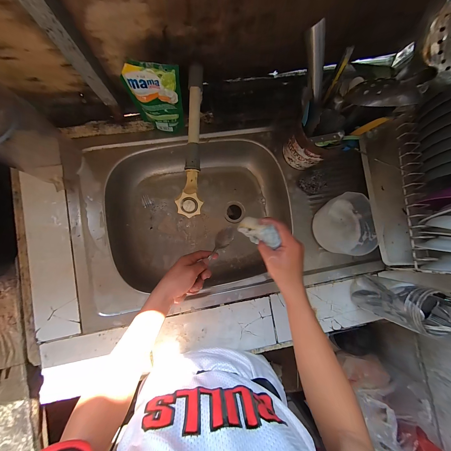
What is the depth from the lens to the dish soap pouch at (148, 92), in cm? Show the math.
Edges: (158, 63), (158, 129)
Real size across the line of sight ≈ 14.6 cm
Size in pixels = 129 - 63 = 66 px
Focal length ≈ 200 px
Depth = focal length * real size / size in pixels = 200 * 14.6 / 66 = 44.2 cm
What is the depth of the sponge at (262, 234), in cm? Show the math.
Edges: (239, 223), (281, 242)
Real size across the line of sight ≈ 8.6 cm
Size in pixels = sqrt((281 - 239)^2 + (242 - 223)^2) = 46 px
Depth = focal length * real size / size in pixels = 200 * 8.6 / 46 = 37.4 cm
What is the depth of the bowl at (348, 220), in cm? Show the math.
Edges: (311, 224), (374, 224)
Real size across the line of sight ≈ 16.0 cm
Size in pixels = 374 - 311 = 63 px
Depth = focal length * real size / size in pixels = 200 * 16.0 / 63 = 50.8 cm
